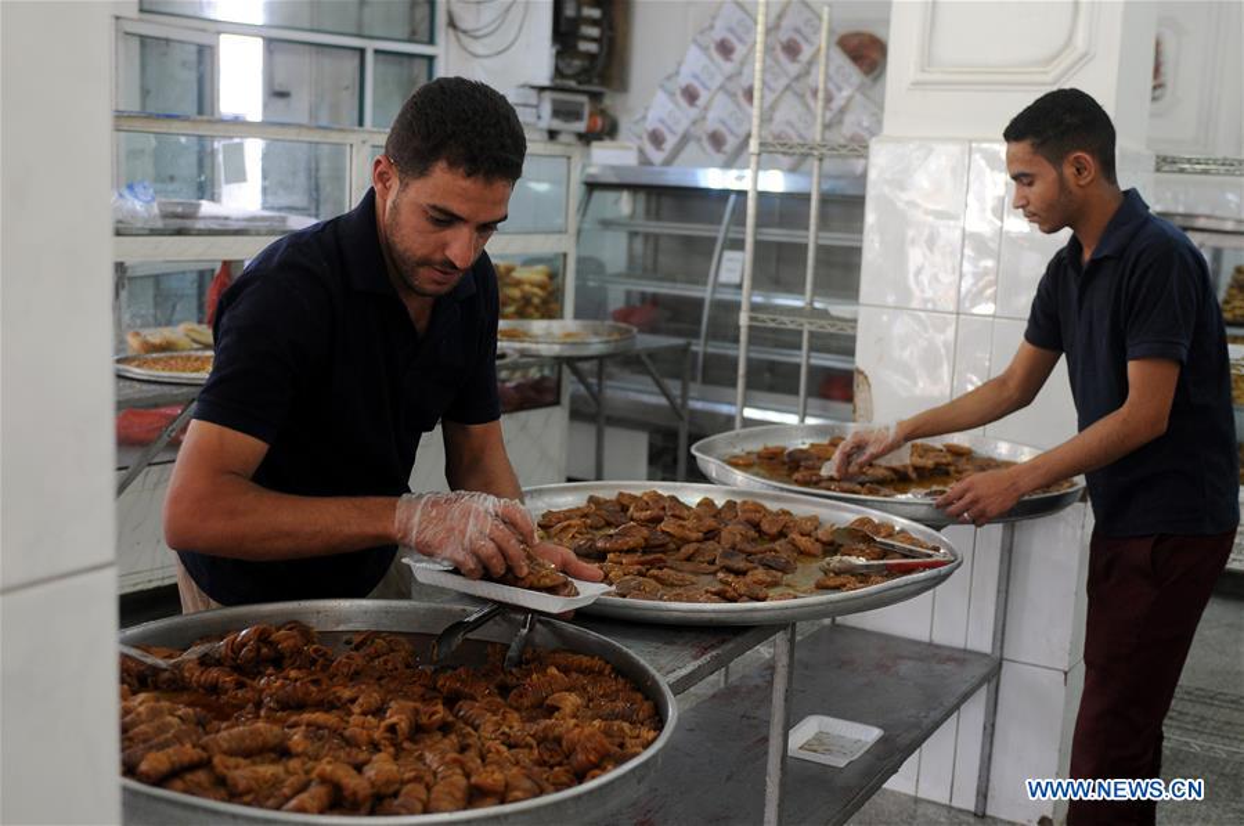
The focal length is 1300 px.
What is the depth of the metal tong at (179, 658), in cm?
161.6
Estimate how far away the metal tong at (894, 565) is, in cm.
232.0
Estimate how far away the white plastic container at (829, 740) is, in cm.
313.3
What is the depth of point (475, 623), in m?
1.778
